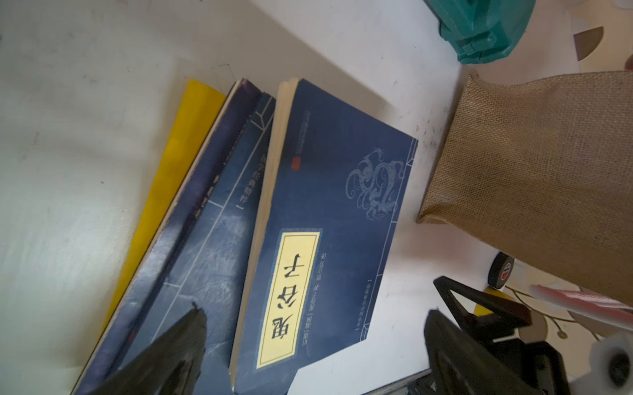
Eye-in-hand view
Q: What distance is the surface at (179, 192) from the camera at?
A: approx. 12.5 centimeters
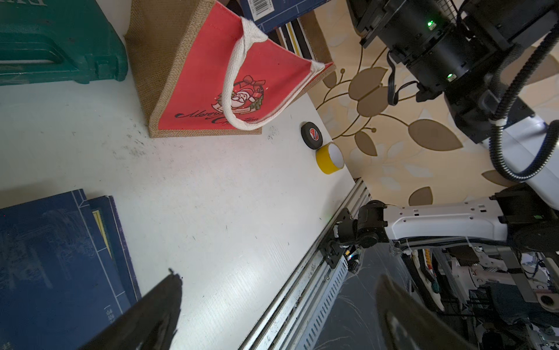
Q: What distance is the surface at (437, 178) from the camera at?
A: approx. 64.8 centimeters
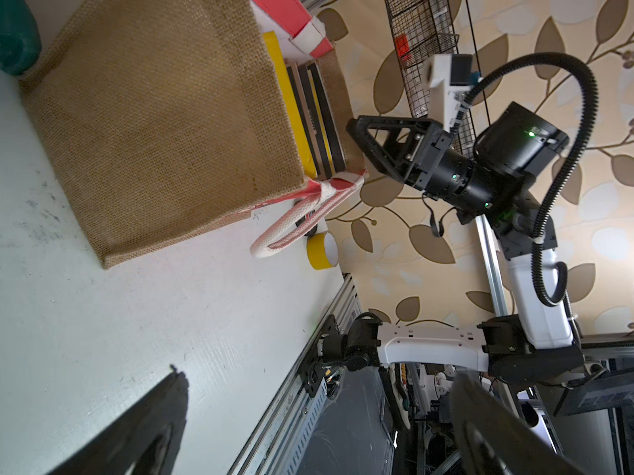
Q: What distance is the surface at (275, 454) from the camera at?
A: approx. 43.4 centimeters
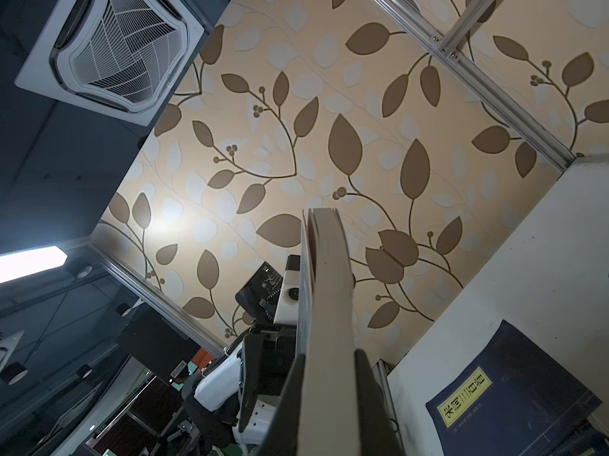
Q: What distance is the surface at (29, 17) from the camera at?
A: approx. 135.3 centimeters
